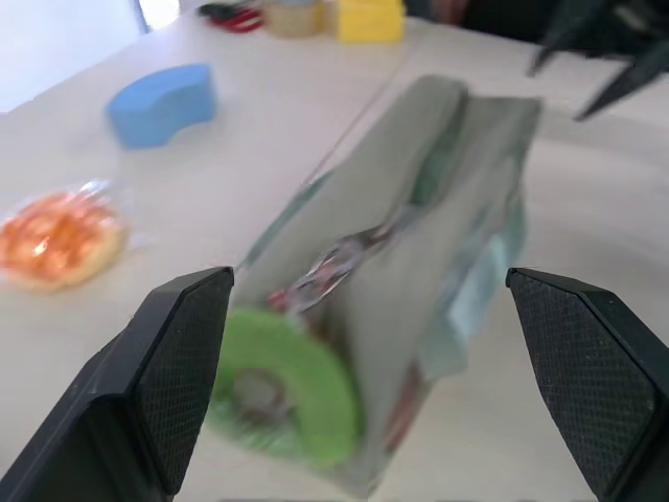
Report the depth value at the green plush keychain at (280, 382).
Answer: 0.150 metres
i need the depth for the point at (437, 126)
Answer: 0.257 metres
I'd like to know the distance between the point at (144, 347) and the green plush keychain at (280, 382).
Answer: 0.093 metres
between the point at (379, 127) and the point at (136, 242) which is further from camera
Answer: the point at (136, 242)
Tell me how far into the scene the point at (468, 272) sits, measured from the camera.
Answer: 0.200 metres
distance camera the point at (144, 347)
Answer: 0.063 metres
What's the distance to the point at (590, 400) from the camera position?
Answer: 0.070 metres
